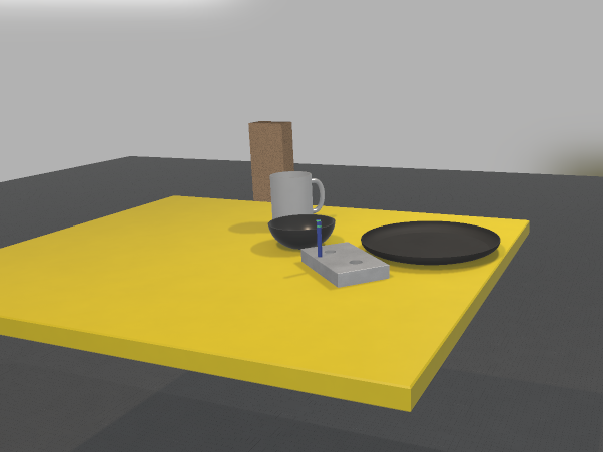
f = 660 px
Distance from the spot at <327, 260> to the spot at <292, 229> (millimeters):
226 millimetres
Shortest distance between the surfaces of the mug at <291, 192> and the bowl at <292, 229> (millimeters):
42 millimetres
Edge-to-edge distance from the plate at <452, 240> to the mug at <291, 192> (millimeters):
160 millimetres
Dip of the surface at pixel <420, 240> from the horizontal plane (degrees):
0 degrees
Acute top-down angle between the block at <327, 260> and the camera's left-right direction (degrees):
69 degrees
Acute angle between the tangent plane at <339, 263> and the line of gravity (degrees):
90 degrees
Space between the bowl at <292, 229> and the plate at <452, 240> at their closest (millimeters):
54 millimetres
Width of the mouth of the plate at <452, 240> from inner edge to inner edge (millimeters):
241 millimetres
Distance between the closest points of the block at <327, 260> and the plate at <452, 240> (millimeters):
13 millimetres
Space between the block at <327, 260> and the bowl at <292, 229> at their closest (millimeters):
36 millimetres
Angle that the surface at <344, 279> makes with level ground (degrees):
90 degrees
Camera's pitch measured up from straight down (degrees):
76 degrees
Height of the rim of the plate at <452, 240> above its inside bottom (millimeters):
18 millimetres
